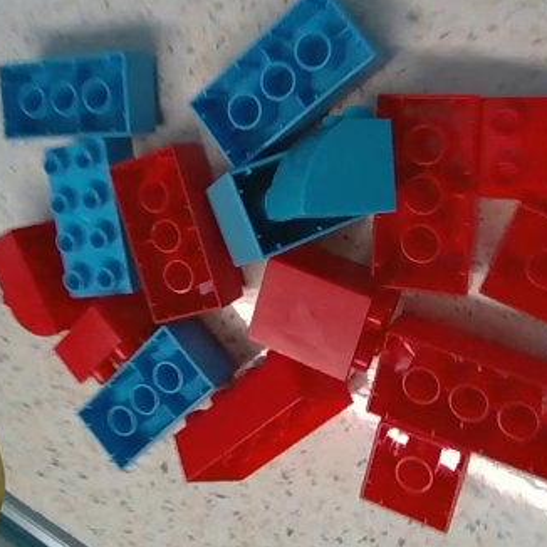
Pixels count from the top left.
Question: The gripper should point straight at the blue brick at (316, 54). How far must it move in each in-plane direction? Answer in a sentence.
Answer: Depth aside, aligning with the blue brick at (316, 54) needs a move of 0.012 m to the right and 0.020 m up.

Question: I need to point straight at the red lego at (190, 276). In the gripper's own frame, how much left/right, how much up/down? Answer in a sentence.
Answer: The in-plane displacement from the gripper axis to the red lego at (190, 276) amounts to 0.035 m to the left and 0.062 m down.

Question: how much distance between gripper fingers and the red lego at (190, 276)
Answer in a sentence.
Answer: Measured at the fingertips, my distance to the red lego at (190, 276) is 0.161 m.

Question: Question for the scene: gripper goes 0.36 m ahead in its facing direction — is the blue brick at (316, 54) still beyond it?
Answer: no

